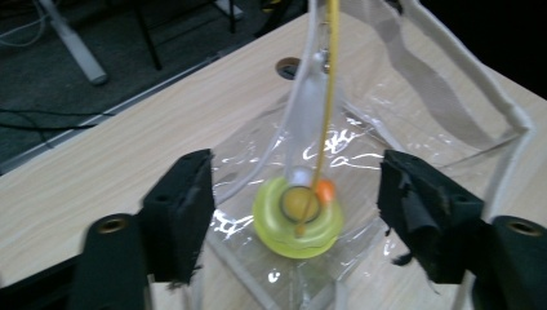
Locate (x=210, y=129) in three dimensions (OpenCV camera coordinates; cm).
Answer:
(-8.1, -3.3, 36.5)

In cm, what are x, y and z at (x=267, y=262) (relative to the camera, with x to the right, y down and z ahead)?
(-0.6, 10.8, 28.1)

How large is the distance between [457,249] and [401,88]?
385 millimetres

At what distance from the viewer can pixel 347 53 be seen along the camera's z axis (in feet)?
1.460

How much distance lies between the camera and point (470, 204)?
6.5cm

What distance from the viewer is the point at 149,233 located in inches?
2.67

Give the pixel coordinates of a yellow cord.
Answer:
(330, 97)

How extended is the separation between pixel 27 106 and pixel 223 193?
51.01 inches

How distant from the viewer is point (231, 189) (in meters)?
0.316

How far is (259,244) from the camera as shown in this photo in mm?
290

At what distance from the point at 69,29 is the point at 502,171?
171.5 cm

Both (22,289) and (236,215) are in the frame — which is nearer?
(22,289)

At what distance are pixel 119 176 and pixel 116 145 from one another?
4.5 centimetres

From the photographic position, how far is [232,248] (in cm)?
28.5

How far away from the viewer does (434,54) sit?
454mm

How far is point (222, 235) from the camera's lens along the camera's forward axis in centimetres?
29.1

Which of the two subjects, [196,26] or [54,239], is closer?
[54,239]

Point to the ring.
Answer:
[297,218]

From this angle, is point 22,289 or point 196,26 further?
point 196,26
